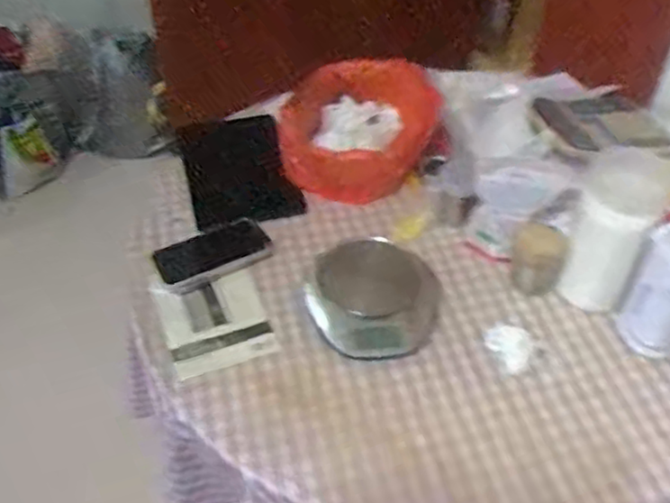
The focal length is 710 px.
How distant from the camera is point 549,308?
90.1cm

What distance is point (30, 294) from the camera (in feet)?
5.325

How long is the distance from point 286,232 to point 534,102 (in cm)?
40.9

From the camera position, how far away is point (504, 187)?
907 mm

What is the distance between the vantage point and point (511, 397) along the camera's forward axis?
0.821m

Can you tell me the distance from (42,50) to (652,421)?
1.816 meters

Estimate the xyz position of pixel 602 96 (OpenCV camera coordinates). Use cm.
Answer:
(41.4, -23.9, 109.4)

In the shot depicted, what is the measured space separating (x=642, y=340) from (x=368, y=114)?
0.491 meters

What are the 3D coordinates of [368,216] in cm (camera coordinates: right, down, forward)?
(4.9, -5.0, 102.3)

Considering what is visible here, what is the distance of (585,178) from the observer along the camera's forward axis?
0.854m

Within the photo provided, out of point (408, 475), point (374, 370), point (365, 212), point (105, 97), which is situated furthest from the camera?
point (105, 97)

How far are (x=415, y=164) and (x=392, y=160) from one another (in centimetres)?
5.6

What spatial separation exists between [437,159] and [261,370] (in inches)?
16.23

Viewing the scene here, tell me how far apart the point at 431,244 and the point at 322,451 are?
1.131ft

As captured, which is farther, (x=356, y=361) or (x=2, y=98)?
(x=2, y=98)

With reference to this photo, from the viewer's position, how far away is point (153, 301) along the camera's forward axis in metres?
0.910

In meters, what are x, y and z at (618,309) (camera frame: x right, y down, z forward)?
(0.353, 0.072, 0.882)

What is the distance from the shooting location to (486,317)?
89.0 cm

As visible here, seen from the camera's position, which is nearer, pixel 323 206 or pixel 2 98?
pixel 323 206

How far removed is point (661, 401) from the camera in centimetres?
81.2

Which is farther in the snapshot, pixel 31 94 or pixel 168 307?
pixel 31 94

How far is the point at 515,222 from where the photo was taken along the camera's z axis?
917 millimetres

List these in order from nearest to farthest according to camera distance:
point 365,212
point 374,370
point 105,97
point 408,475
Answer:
1. point 408,475
2. point 374,370
3. point 365,212
4. point 105,97
